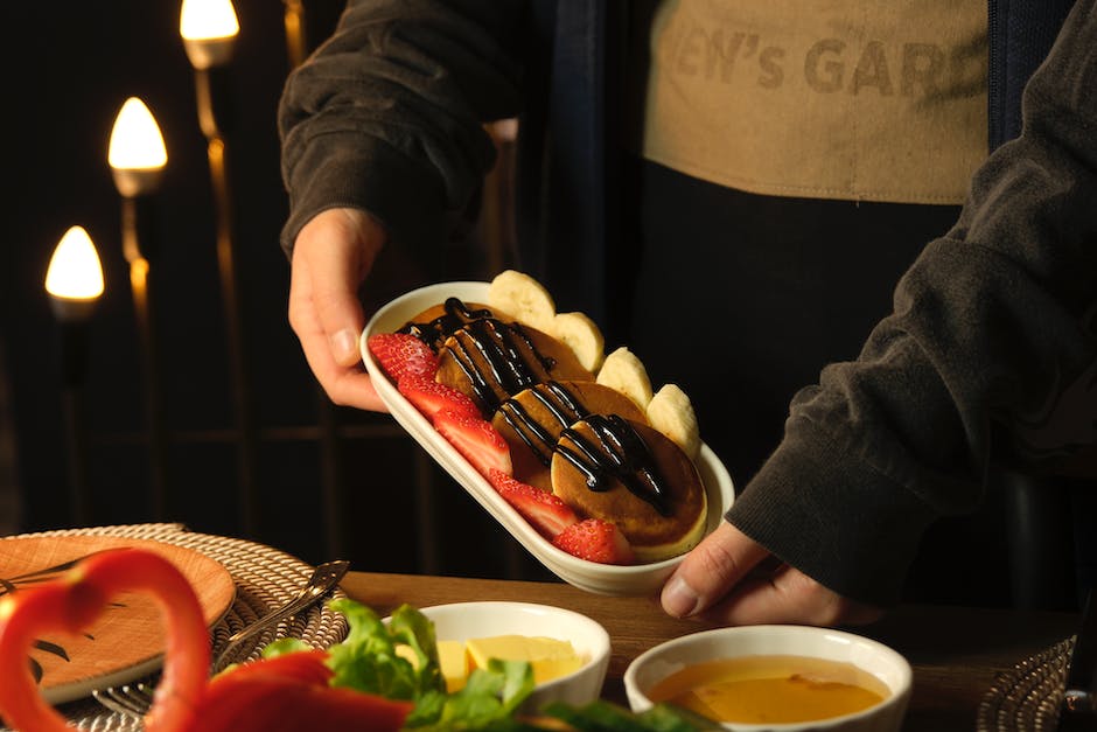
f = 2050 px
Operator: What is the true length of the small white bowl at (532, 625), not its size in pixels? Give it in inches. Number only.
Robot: 3.7
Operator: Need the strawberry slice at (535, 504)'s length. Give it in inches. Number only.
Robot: 2.0
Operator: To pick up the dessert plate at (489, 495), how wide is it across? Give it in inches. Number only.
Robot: 4.8
